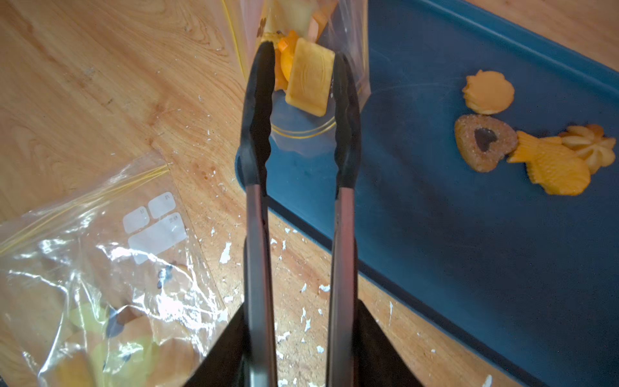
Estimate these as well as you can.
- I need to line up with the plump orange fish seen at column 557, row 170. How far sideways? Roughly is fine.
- Right 216 mm
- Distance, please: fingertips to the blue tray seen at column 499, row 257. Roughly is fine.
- 203 mm
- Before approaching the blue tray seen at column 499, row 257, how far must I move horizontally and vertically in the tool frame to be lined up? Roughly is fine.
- Right 176 mm / down 50 mm
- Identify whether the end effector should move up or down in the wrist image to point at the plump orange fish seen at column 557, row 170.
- Up
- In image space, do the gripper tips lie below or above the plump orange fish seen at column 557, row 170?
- Below
